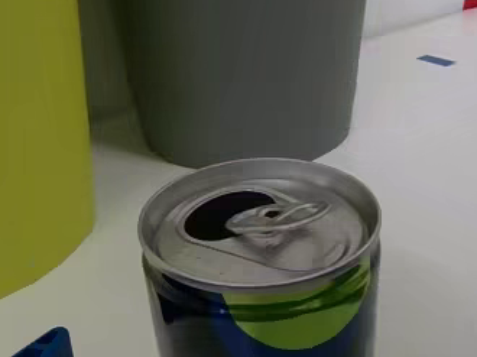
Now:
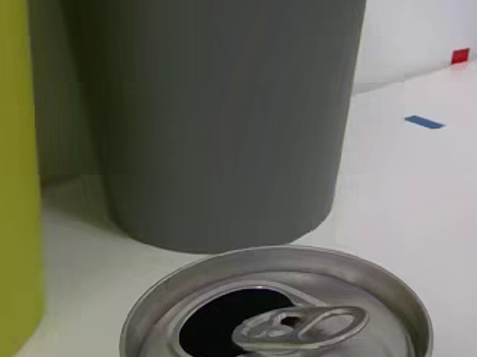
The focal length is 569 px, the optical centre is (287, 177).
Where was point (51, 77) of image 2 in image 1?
[85, 21]
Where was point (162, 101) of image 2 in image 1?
[190, 29]
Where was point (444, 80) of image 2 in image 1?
[457, 23]
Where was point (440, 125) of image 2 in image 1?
[450, 62]
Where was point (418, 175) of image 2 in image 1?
[429, 105]
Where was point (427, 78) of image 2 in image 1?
[440, 23]
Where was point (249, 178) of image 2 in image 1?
[270, 99]
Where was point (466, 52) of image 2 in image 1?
out of view
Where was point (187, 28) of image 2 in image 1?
out of view
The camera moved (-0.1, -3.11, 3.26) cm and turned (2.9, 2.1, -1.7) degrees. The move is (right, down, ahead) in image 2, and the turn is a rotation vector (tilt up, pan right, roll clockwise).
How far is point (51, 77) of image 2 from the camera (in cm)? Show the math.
Match in image 1: (85, 21)
Lens distortion: small
Corrected for the turn = (85, 21) rotated by (-2.9, -2.1, 1.7) degrees = (68, 43)
Parallax in y = 43 - 77 = -34 px
Pixels from centre = 43 - 177 = -134 px
Depth = (focal length × move down - pixels from centre × move ahead) / parallax = (569 × (-3.11) - (-134) × 3.26) / (-34) = (-1769.59 - (-436.84)) / (-34) = -1332.75 / (-34) = 39.2 cm
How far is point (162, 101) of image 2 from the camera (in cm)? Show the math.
Match in image 1: (190, 29)
Lens distortion: small
Corrected for the turn = (190, 29) rotated by (-2.9, -2.1, 1.7) degrees = (174, 55)
Parallax in y = 55 - 101 = -46 px
Pixels from centre = 55 - 177 = -122 px
Depth = (focal length × move down - pixels from centre × move ahead) / parallax = (569 × (-3.11) - (-122) × 3.26) / (-46) = (-1769.59 - (-397.72)) / (-46) = -1371.87 / (-46) = 29.8 cm
